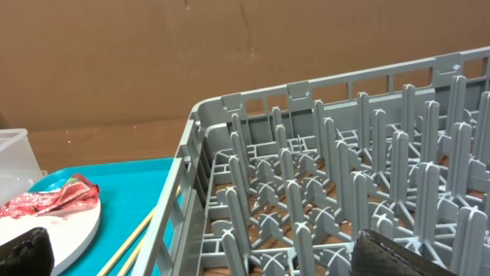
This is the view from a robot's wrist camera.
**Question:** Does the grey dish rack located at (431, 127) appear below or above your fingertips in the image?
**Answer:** Above.

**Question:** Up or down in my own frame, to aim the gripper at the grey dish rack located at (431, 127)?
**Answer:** Down.

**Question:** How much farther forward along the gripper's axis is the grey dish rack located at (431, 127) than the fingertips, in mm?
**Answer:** Approximately 240 mm.

